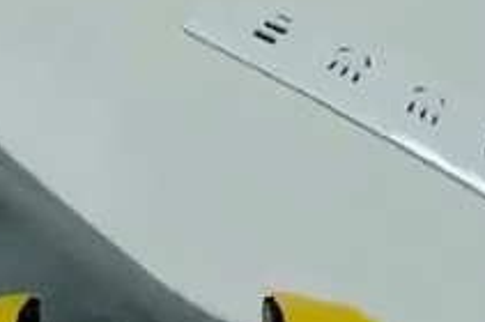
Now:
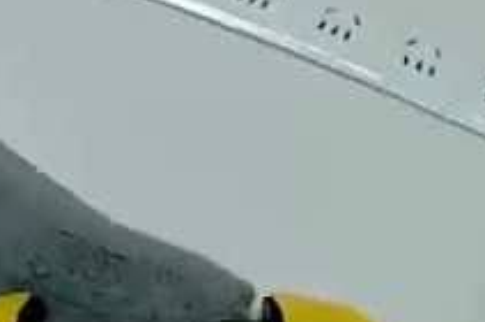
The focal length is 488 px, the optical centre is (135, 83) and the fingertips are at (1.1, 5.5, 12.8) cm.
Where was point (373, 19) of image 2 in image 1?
[455, 100]
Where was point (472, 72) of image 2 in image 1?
out of view
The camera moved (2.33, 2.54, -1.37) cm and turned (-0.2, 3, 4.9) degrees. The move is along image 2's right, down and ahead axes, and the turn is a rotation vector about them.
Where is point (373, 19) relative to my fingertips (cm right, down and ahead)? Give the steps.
Same point in image 1: (455, 100)
Lens distortion: too large to triangulate
Depth by eye ≈ 21.3 cm
Right of the camera ≈ 11.4 cm
Down from the camera ≈ -3.0 cm
From the fingertips = (right, down, depth) − fingertips = (11.4, -3.0, 21.3) − (1.1, 5.5, 12.8) = (10.3, -8.5, 8.5) cm
Between the fingers? no
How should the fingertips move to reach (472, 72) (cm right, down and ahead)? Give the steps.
Same point in image 1: out of view, so can't triangulate
Depth by eye ≈ 18.2 cm
Right of the camera ≈ 15.2 cm
Down from the camera ≈ -0.5 cm
From the fingertips = (right, down, depth) − fingertips = (15.2, -0.5, 18.2) − (1.1, 5.5, 12.8) = (14.1, -6.0, 5.4) cm
Between the fingers? no
